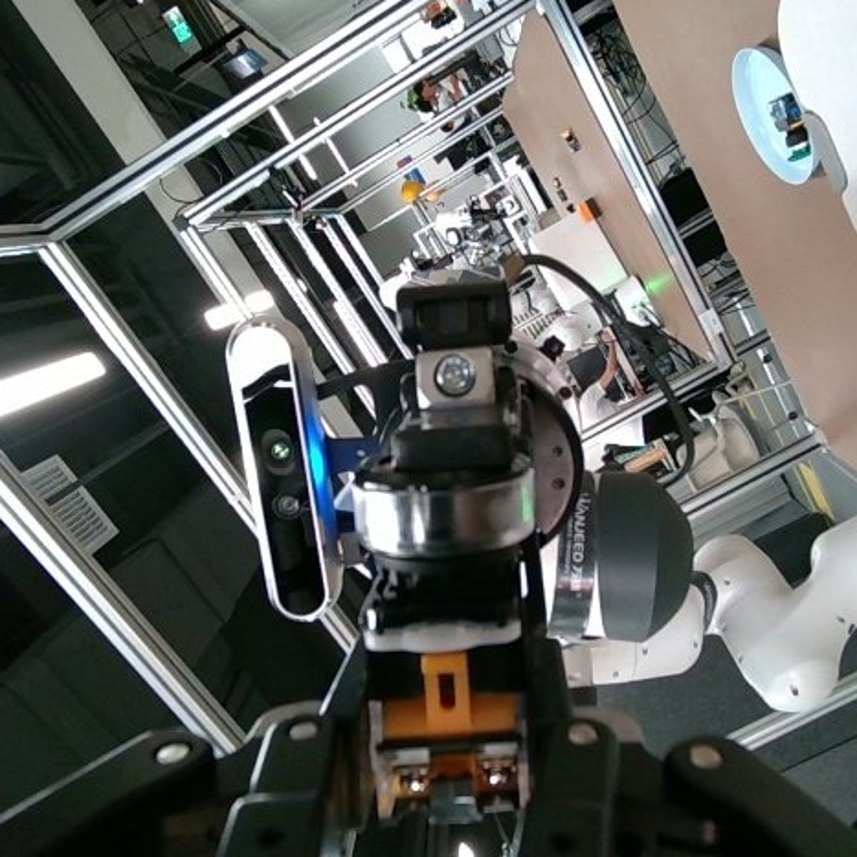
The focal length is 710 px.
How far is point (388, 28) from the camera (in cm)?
144.6
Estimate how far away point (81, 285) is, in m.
1.399
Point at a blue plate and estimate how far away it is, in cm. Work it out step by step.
Location: (760, 81)
Edges: (747, 49), (795, 184)
Span in the image = sqrt((795 - 747)^2 + (184 - 49)^2) = 143 px
True span ≈ 18.3 cm
Distance from the camera = focal length * true span / span in the image = 710 * 18.3 / 143 = 90.9 cm
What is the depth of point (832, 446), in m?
1.504
